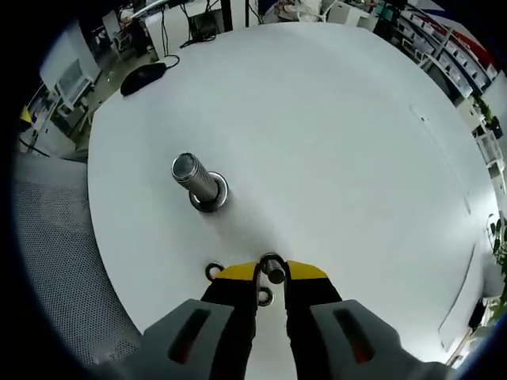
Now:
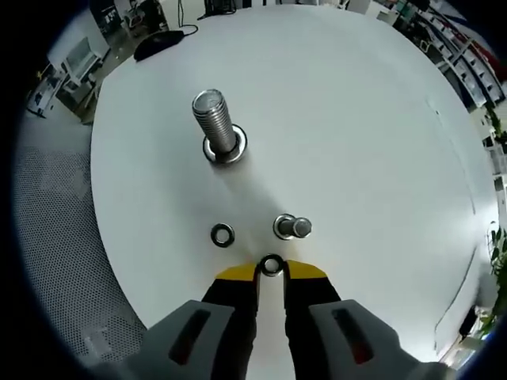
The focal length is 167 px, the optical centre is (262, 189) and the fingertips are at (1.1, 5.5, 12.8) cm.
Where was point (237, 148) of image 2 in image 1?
[220, 196]
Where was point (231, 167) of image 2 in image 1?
[217, 211]
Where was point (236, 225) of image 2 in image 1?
[226, 262]
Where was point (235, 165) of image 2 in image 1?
[220, 209]
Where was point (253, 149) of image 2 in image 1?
[236, 191]
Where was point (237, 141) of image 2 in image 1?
[219, 189]
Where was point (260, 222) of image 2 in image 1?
[249, 257]
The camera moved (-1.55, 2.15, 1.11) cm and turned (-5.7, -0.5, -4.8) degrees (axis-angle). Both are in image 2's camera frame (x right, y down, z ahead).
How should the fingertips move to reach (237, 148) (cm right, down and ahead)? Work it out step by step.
Match in image 1: (220, 196)
Lens distortion: small
With the camera's turn undone = (220, 196) rotated by (5.7, 0.5, 4.8) degrees = (222, 176)
Parallax in y = 176 - 148 = 28 px
Pixels from centre = 176 - 189 = -13 px
Depth = (focal length · move down - pixels from centre · move ahead) / parallax = (167 · 2.15 - (-13) · 1.11) / 28 = (359.05 - (-14.43)) / 28 = 373.48 / 28 = 13.3 cm
Right of the camera = (x - centre x) · depth / focal length = (237 - 262) · 13.3 / 167 = -2.0 cm
Down from the camera = (y - centre y) · depth / focal length = (148 - 189) · 13.3 / 167 = -3.3 cm
From the fingertips = (right, down, depth) - fingertips = (-2.0, -3.3, 13.3) - (1.1, 5.5, 12.8) = (-3.1, -8.8, 0.5) cm
Between the fingers? no
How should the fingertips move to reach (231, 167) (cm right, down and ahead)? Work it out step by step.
Match in image 1: (217, 211)
Lens distortion: small
With the camera's turn undone = (217, 211) rotated by (5.7, 0.5, 4.8) degrees = (218, 191)
Parallax in y = 191 - 167 = 24 px
Pixels from centre = 191 - 189 = 2 px
Depth = (focal length · move down - pixels from centre · move ahead) / parallax = (167 · 2.15 - 2 · 1.11) / 24 = (359.05 - 2.22) / 24 = 356.83 / 24 = 14.9 cm
Right of the camera = (x - centre x) · depth / focal length = (231 - 262) · 14.9 / 167 = -2.8 cm
Down from the camera = (y - centre y) · depth / focal length = (167 - 189) · 14.9 / 167 = -2.0 cm
From the fingertips = (right, down, depth) - fingertips = (-2.8, -2.0, 14.9) - (1.1, 5.5, 12.8) = (-3.9, -7.5, 2.1) cm
Between the fingers? no
